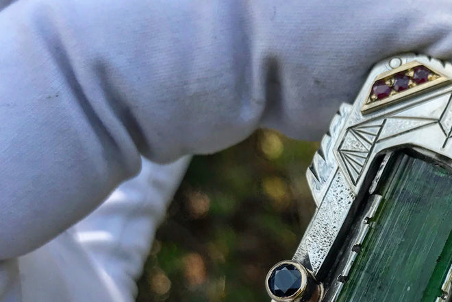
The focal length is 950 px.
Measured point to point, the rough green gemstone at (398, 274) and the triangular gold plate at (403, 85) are 2.6 cm apart.
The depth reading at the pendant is 12.0 cm.
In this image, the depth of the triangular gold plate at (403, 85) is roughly 12.7 cm.
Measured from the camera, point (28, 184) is 12.1 cm away.
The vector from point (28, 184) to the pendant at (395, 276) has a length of 4.8 cm.
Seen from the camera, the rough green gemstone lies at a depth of 12.0 cm.
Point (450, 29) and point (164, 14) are 3.9 cm apart.
